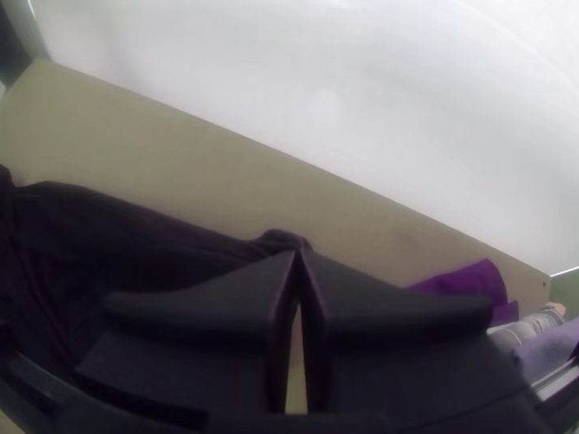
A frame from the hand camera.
### Guess how far the spot at (260, 47) is from the lens.
That's 13.1 inches.

### Which would the camera see as farther away: the spot at (133, 178) or the spot at (203, 354)?
The spot at (133, 178), I'd say.

### Let me know the depth of the spot at (251, 76).
Approximately 15.3 inches.

